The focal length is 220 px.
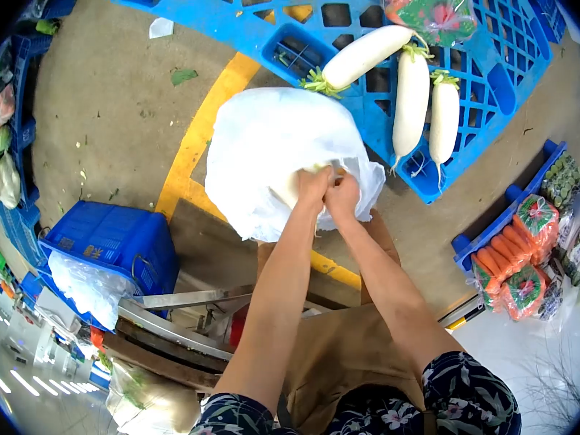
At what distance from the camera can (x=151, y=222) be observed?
2.514 feet

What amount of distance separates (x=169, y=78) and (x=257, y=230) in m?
0.541

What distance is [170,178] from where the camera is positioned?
2.422 feet

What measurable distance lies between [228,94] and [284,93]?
10.74 inches

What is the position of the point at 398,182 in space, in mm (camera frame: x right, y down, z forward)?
(398, -130, 747)

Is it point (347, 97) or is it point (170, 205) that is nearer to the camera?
point (347, 97)

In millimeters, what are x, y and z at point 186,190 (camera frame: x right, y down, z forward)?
(-389, -102, 775)

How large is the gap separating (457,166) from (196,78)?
0.835 m

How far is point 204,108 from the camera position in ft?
1.913

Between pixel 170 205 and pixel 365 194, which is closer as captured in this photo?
pixel 365 194

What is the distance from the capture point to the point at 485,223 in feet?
3.033

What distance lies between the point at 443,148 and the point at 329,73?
345 mm

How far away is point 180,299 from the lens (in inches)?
23.79

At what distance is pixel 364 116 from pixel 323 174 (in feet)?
0.664

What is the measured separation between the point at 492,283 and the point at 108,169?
174.9 centimetres

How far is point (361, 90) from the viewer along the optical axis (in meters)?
0.439

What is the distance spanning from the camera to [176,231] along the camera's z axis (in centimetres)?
90.5

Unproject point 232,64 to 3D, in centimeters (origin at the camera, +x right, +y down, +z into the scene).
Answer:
(-16.3, -42.8, 50.3)

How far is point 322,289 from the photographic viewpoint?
1.175 metres

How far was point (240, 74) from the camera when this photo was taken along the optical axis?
0.521 m

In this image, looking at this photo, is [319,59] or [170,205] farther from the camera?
[170,205]
